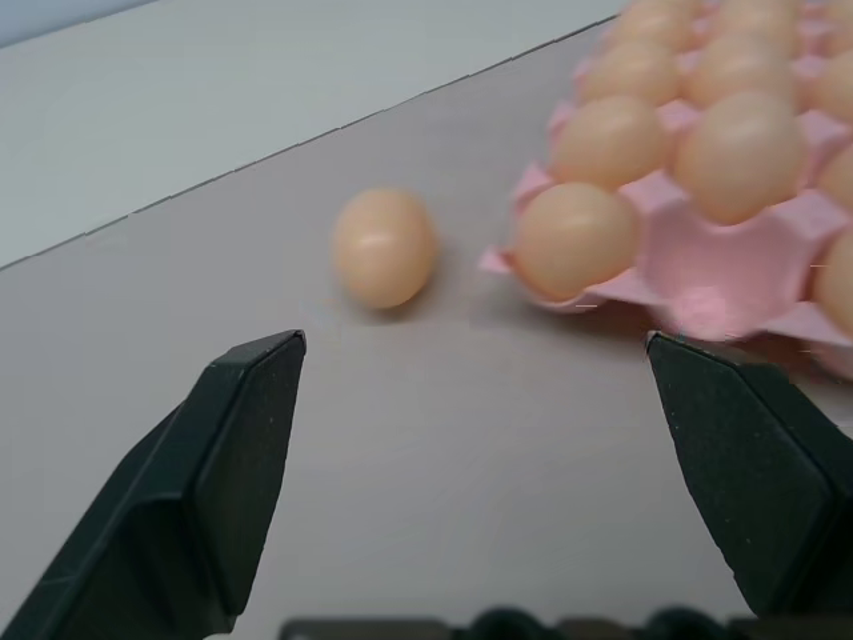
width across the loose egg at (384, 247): 3.7 centimetres.
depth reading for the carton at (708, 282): 16.2 centimetres.
